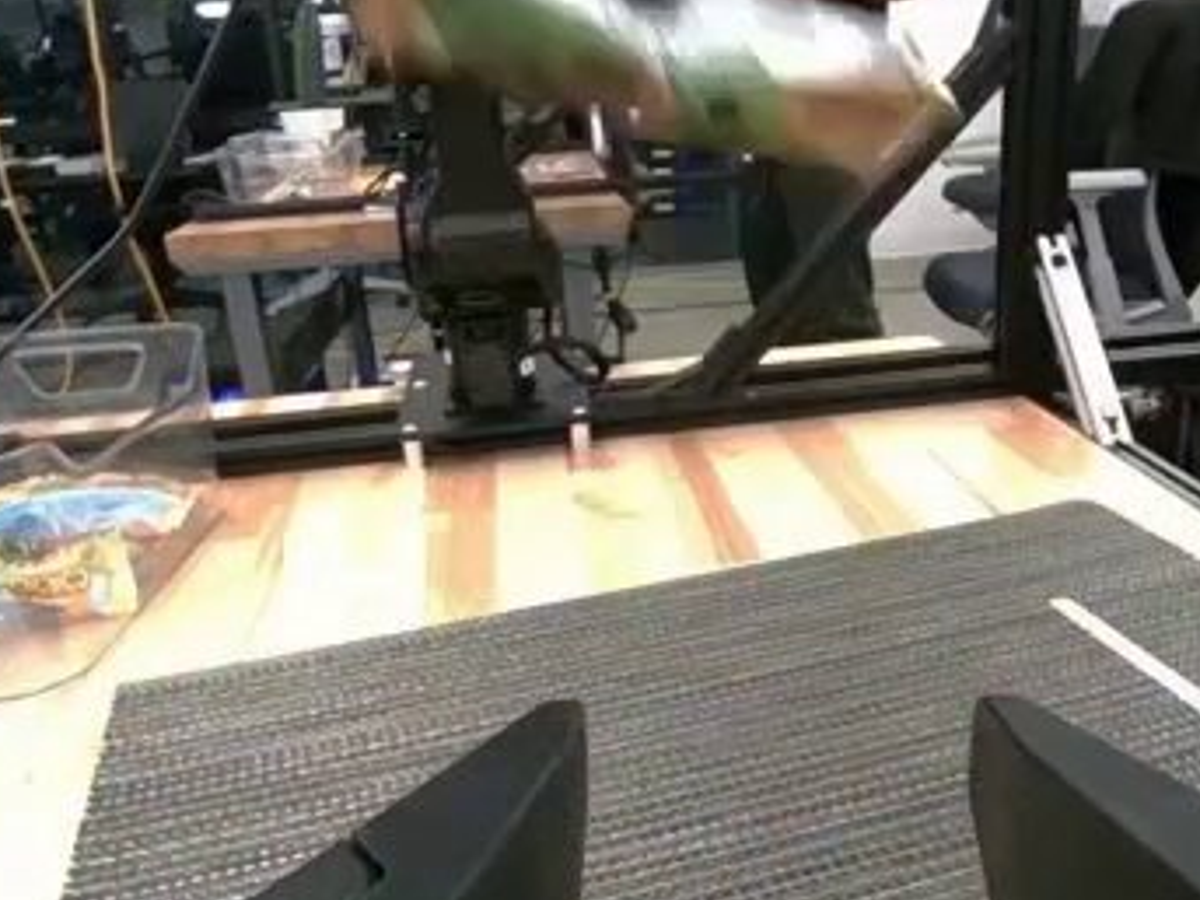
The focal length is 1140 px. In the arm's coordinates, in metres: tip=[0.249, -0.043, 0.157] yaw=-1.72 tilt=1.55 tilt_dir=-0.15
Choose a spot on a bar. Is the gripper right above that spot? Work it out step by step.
Bar: at (711, 40)
Going straight down, the gripper lands: below the image
Offset right in the image ~ 0.000 m
Offset up in the image ~ 0.163 m
Image right, in the arm's axes = (cos(yaw), sin(yaw)) = (cos(-1.72), sin(-1.72)) = (-0.149, -0.989)
Image up, in the arm's axes = (-sin(yaw), cos(yaw)) = (0.989, -0.149)
Move = offset right * image right + offset up * image up = 0.000 * (-0.149, -0.989) + 0.163 * (0.989, -0.149) = (0.161, -0.024) m
New position = tip + move = (0.249, -0.043) + (0.161, -0.024) = (0.410, -0.067) m
Distance to move = sqrt(0.161**2 + (-0.024)**2) = 0.163 m
Lined up (within 0.02 m)? 0.163 >= 0.02, so no
